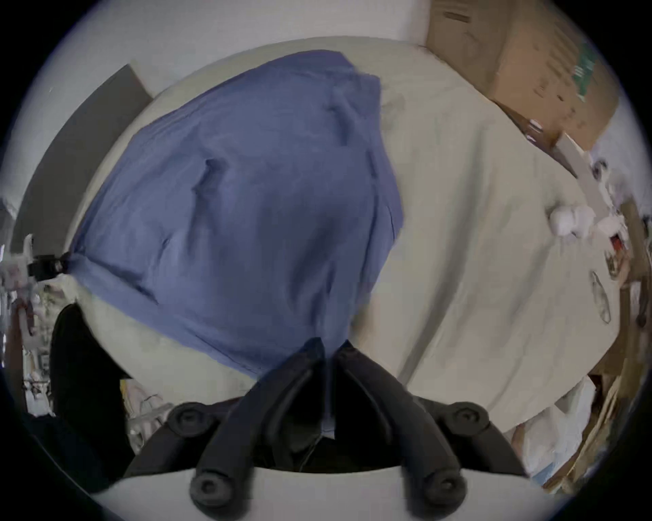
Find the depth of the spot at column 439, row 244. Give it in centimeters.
Looks like 13.3 centimeters.
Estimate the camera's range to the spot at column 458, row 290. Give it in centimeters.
12.1 centimeters, roughly.
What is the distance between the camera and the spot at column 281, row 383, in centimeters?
Estimated at 6.5 centimeters.
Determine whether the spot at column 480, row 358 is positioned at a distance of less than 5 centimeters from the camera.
Nope
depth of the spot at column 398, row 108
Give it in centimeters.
It's roughly 18.9 centimeters from the lens.
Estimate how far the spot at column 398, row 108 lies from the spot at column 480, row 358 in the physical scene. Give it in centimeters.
It's about 28.9 centimeters.
